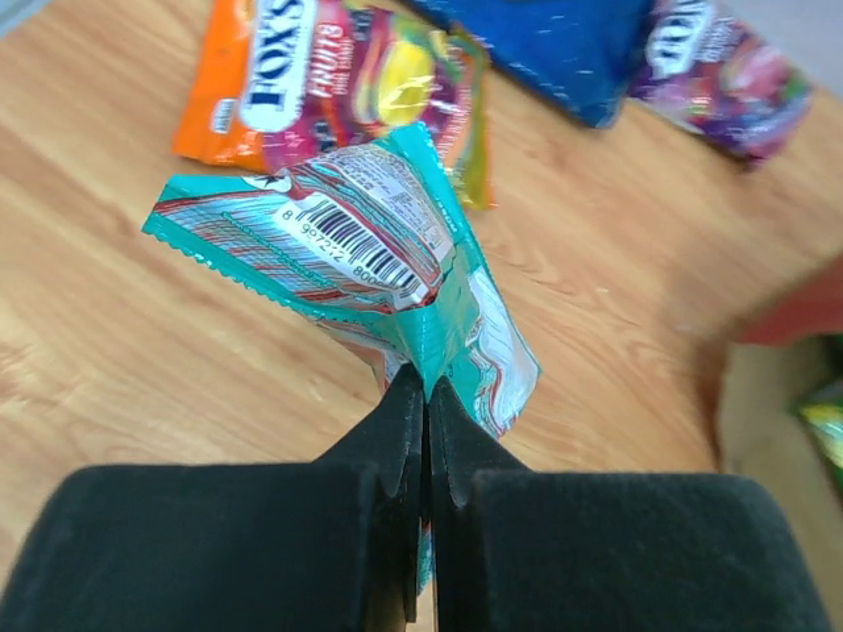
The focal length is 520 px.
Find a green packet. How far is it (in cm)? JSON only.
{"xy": [356, 237], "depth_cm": 11.7}
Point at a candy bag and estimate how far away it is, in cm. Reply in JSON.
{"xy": [303, 79], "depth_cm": 28.5}
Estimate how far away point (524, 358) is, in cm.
19.9
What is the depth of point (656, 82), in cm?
37.3
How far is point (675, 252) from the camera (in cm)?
36.0
